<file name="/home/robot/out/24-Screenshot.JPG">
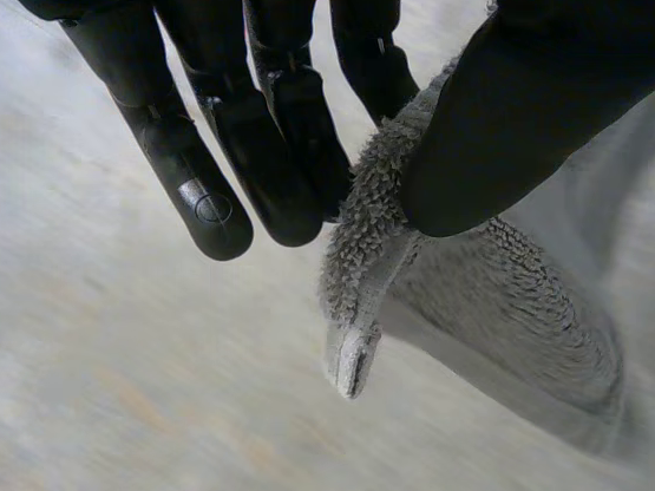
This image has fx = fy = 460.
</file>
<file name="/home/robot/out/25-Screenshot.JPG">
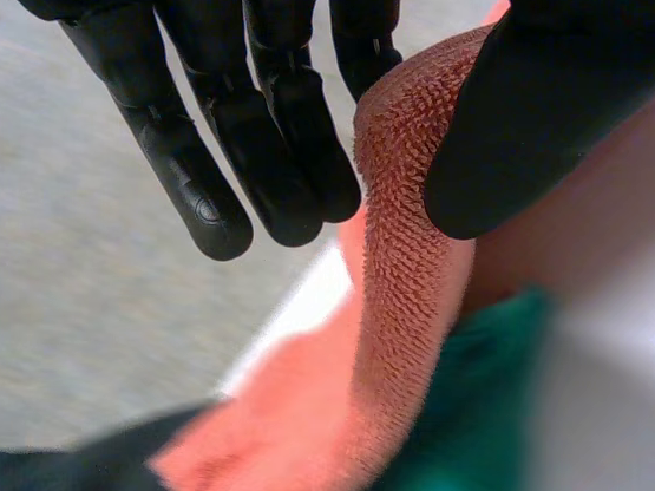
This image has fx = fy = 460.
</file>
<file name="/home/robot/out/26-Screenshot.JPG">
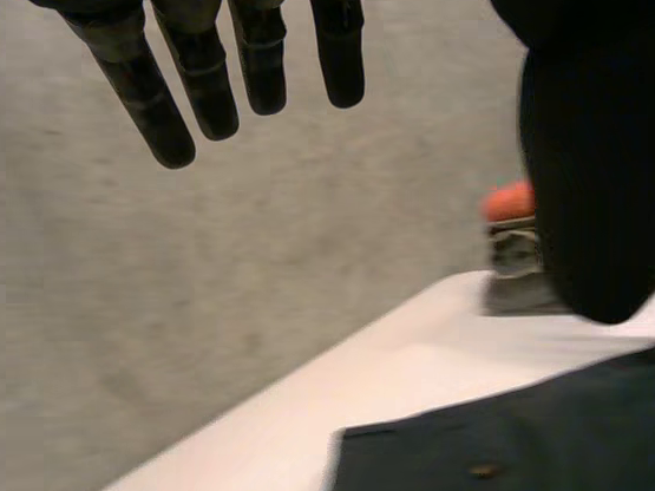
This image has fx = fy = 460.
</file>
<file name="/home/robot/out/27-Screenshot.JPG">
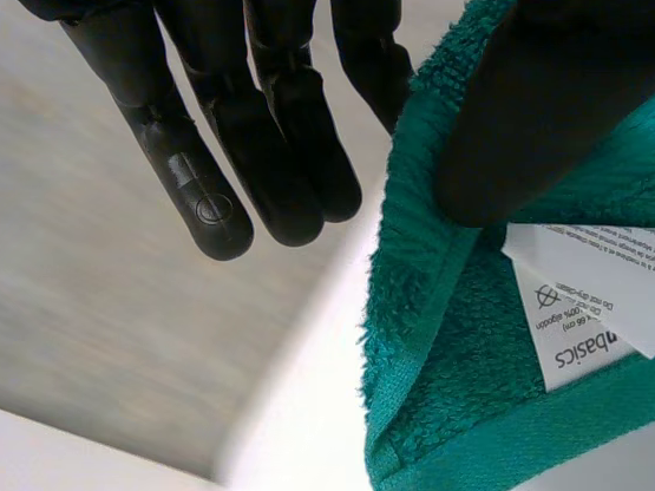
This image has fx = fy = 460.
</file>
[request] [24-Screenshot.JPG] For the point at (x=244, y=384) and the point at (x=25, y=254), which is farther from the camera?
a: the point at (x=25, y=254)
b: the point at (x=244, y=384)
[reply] a: the point at (x=25, y=254)
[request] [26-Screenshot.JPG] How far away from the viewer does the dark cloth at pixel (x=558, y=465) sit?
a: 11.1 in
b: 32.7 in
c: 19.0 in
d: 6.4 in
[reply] a: 11.1 in
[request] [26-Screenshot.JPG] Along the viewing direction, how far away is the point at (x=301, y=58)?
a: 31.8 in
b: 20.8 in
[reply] a: 31.8 in
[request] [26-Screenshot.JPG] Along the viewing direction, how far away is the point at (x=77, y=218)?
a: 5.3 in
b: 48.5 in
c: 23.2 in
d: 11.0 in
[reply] c: 23.2 in
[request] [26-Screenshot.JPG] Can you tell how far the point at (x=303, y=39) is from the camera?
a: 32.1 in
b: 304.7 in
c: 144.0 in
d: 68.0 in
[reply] a: 32.1 in
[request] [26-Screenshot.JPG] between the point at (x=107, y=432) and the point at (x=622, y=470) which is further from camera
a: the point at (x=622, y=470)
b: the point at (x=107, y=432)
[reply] b: the point at (x=107, y=432)
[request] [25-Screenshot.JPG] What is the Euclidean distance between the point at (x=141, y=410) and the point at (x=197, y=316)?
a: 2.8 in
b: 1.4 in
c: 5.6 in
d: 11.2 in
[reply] c: 5.6 in
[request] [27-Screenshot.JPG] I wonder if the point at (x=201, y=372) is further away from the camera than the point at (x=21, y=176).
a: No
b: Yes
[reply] b: Yes
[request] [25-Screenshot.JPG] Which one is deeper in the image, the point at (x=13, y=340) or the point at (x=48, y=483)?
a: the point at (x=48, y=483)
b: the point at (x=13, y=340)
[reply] b: the point at (x=13, y=340)
